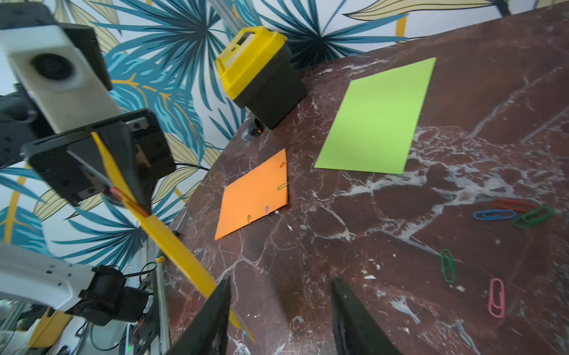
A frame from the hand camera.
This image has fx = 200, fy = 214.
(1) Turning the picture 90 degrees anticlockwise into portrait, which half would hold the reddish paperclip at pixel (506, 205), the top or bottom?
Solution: Top.
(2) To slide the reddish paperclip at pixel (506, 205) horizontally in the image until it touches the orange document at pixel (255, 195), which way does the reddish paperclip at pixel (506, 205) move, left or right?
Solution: Left.
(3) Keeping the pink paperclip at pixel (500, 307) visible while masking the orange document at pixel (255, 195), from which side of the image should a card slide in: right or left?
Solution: Left.
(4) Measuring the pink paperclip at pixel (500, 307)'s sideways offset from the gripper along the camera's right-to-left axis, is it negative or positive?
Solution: Negative.
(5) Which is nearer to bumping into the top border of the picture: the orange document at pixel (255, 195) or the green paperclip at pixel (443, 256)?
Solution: The orange document.
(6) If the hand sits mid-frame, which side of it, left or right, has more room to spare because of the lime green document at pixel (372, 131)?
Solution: Left.
